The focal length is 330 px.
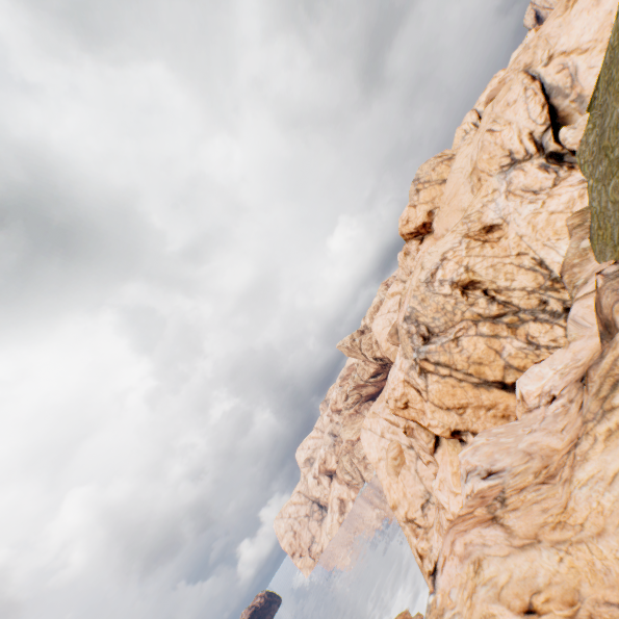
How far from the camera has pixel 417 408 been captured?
121 ft

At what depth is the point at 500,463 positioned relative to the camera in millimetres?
16364

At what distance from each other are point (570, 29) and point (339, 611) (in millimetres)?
109184

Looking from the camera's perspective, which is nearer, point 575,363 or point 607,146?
point 575,363

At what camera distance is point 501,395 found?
29.3 m

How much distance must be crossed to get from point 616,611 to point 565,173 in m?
31.7

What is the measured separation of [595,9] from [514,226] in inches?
652

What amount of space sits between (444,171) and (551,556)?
51.6m

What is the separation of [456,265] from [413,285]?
192 inches

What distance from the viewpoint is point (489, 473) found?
53.4 feet

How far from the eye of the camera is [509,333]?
27.8 m

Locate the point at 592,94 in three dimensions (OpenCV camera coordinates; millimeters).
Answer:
(22559, -17018, 26124)

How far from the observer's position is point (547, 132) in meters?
28.8

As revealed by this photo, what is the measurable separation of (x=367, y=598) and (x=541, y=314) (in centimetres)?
7081

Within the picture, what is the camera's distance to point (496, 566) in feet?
35.9

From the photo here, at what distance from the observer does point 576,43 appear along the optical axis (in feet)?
87.5

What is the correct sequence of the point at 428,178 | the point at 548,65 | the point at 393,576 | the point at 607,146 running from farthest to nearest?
1. the point at 393,576
2. the point at 428,178
3. the point at 548,65
4. the point at 607,146

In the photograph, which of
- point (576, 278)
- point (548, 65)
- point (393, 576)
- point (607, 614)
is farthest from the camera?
point (393, 576)

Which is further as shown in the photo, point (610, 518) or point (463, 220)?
point (463, 220)

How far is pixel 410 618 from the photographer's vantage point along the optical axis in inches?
1835

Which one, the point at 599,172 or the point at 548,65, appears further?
the point at 548,65

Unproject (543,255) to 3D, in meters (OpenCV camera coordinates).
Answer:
(19.99, -4.57, 27.92)

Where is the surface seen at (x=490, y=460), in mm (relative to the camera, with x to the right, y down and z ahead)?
(9584, 7882, 17238)
